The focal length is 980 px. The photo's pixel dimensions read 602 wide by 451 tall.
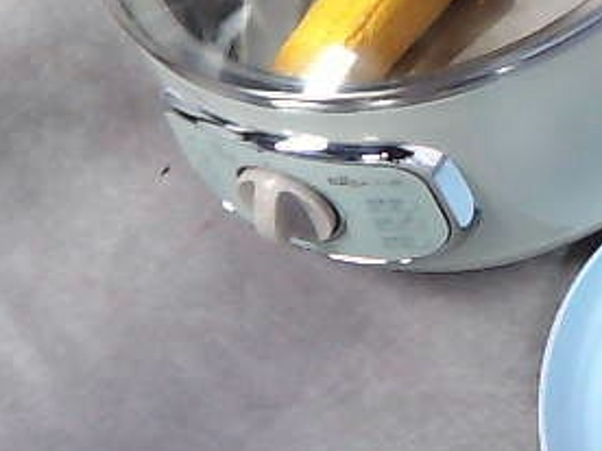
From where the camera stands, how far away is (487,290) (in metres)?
0.401

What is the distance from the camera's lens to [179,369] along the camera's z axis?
1.410 feet

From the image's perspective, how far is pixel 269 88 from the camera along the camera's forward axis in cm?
31.3

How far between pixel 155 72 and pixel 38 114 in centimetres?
20.5

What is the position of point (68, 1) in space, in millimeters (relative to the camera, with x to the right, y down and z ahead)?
(-135, -131, 570)

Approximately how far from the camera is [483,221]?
1.131 feet

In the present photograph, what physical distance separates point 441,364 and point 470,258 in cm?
5.0

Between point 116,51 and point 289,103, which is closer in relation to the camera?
point 289,103

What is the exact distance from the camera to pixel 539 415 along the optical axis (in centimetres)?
34.7

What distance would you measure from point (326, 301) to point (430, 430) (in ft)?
0.240

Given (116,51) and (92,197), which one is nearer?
(92,197)

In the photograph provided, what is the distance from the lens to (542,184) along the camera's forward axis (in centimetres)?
33.3

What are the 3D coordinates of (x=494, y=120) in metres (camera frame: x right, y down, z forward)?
(0.059, -0.032, 0.301)

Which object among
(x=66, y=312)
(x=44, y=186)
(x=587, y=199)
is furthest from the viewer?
(x=44, y=186)

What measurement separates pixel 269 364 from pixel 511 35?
0.173m

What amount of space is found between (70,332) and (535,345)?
0.211 m

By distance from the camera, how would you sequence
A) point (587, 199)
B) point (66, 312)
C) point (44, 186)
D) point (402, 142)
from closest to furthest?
point (402, 142) → point (587, 199) → point (66, 312) → point (44, 186)

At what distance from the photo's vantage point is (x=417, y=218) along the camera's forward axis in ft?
1.092

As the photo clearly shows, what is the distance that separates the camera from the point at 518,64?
0.286 metres

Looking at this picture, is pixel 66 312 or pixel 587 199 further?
pixel 66 312

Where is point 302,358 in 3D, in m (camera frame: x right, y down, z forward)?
(0.000, 0.056, 0.414)

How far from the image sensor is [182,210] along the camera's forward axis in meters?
0.471

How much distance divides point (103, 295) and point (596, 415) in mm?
228
